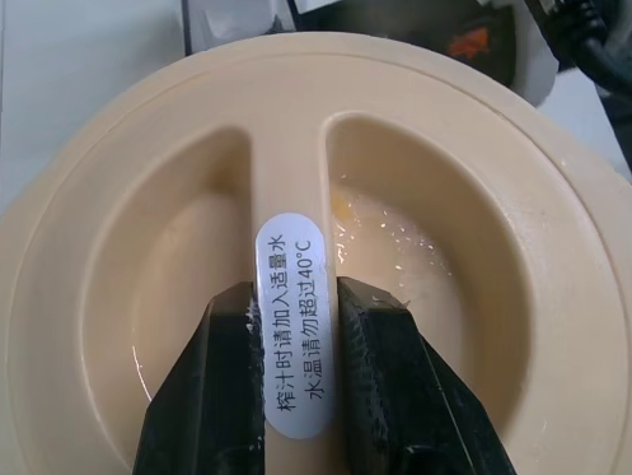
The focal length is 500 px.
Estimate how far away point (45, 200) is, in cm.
11.1
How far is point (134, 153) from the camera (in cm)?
11.2
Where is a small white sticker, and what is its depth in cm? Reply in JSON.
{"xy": [291, 257], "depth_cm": 9.3}
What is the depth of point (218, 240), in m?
0.12
